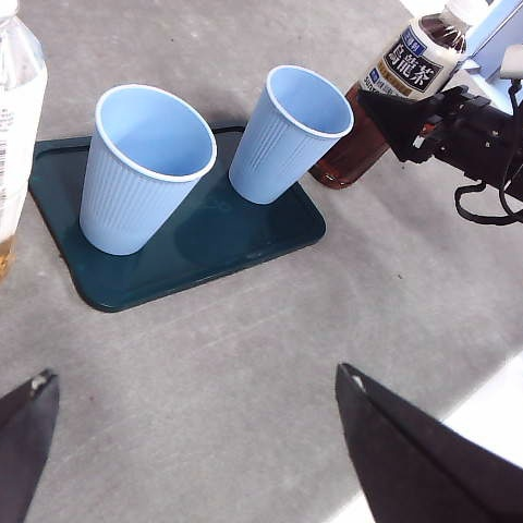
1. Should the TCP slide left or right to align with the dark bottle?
right
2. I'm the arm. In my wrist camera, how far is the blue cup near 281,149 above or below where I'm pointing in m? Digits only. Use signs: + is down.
-0.013
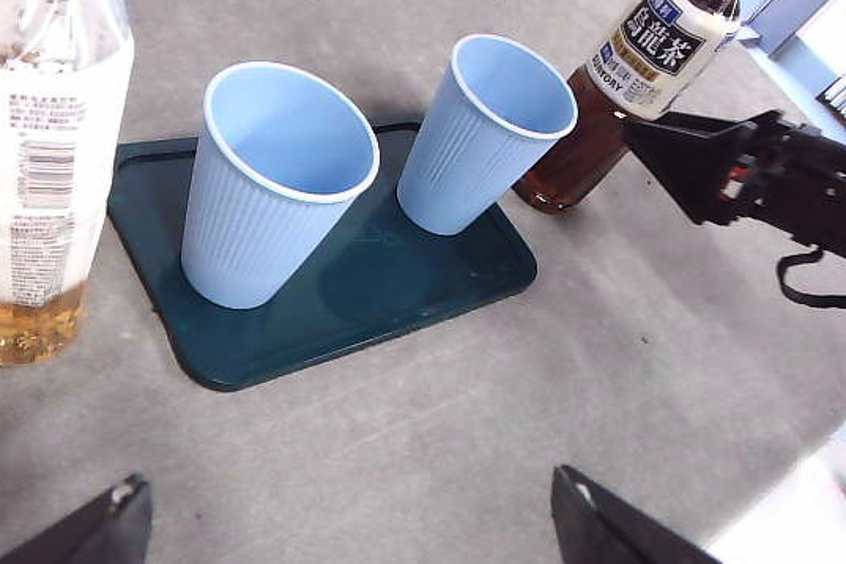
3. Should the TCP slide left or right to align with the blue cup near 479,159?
right
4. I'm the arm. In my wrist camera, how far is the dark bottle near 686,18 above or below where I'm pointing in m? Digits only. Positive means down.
-0.089
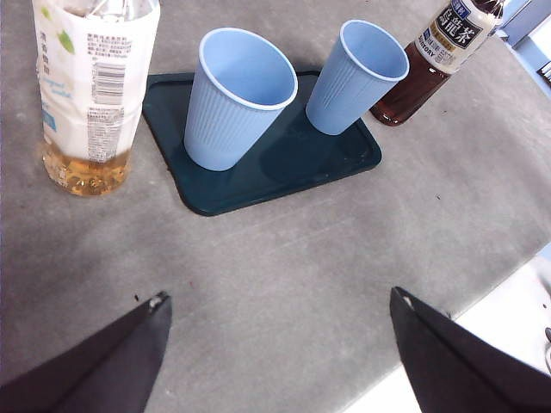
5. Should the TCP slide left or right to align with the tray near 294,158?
right
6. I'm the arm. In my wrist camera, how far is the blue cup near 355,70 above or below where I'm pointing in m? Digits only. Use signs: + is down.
-0.061
